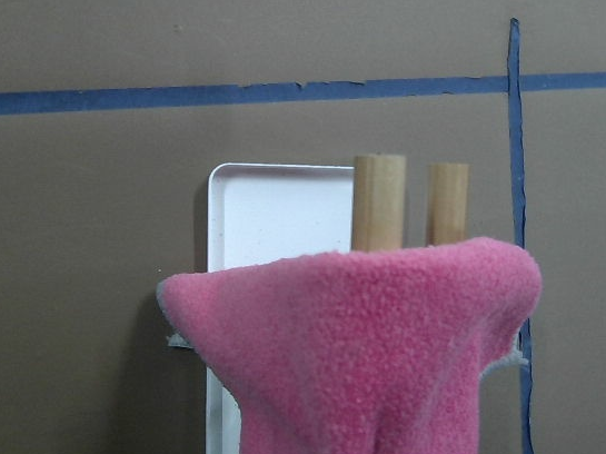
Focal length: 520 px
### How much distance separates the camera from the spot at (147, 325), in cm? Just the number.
26.6

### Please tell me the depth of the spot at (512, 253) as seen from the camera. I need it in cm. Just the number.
15.3

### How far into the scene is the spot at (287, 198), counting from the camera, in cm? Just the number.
27.8

